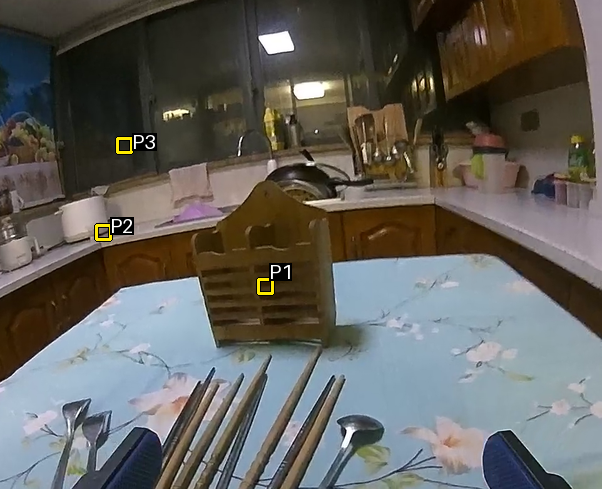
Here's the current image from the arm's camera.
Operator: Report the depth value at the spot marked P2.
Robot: 1.88 m.
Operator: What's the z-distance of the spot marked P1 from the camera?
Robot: 0.40 m.
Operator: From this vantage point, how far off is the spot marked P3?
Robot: 2.36 m.
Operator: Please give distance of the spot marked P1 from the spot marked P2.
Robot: 1.80 m.
